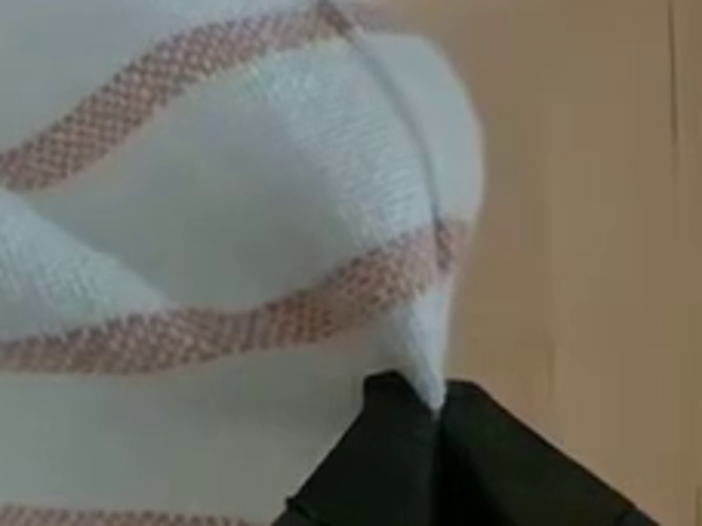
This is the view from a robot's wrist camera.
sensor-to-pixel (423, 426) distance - 9 centimeters
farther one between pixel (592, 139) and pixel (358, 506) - Pixel (592, 139)
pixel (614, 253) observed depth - 26 centimeters
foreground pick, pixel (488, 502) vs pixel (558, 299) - Pixel (488, 502)
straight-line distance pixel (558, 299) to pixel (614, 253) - 2 centimeters
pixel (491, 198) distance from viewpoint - 24 centimeters
